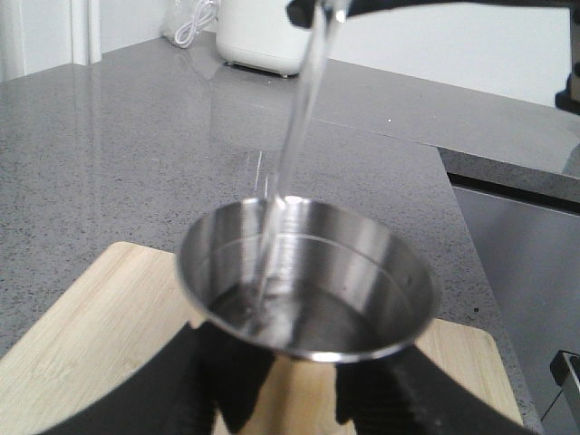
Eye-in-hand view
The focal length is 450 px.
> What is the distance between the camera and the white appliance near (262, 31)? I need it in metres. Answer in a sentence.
The white appliance near (262, 31) sits 0.874 m from the camera.
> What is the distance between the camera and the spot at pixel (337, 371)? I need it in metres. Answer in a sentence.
The spot at pixel (337, 371) sits 0.084 m from the camera.
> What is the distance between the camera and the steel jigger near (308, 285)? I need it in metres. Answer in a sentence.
The steel jigger near (308, 285) sits 0.147 m from the camera.
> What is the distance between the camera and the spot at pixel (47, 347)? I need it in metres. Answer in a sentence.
The spot at pixel (47, 347) sits 0.239 m from the camera.
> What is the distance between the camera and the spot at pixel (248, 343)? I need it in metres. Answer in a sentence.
The spot at pixel (248, 343) sits 0.080 m from the camera.
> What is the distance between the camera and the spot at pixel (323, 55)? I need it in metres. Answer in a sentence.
The spot at pixel (323, 55) sits 0.089 m from the camera.
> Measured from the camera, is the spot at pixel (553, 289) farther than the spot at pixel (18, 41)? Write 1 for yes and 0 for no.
1
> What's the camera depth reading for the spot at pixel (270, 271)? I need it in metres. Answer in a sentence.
The image puts the spot at pixel (270, 271) at a depth of 0.145 m.
